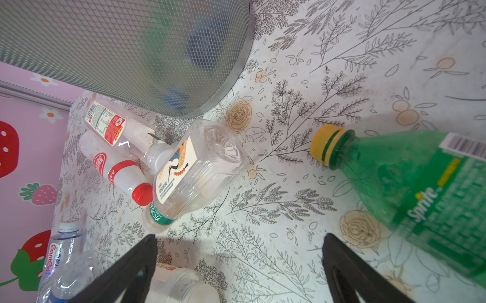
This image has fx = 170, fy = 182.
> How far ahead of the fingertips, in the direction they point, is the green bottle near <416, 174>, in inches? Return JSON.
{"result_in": 0.3}
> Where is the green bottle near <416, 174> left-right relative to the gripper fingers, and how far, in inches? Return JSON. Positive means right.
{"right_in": 3.5}
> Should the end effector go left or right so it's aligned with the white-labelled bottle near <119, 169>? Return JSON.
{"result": "left"}
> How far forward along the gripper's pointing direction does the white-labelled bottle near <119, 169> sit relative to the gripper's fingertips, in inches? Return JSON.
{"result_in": 6.8}
